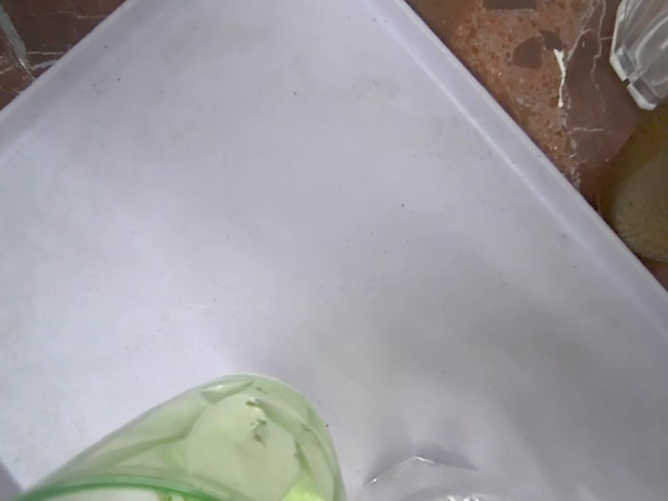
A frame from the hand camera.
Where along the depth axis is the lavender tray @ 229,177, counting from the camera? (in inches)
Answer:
9.4 in
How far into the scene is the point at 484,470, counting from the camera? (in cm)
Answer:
21.2 cm
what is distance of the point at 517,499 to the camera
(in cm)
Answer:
20.8 cm
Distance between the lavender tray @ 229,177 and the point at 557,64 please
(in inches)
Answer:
6.5 in
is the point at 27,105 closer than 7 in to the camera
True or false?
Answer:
false
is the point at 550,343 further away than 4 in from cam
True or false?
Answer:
true
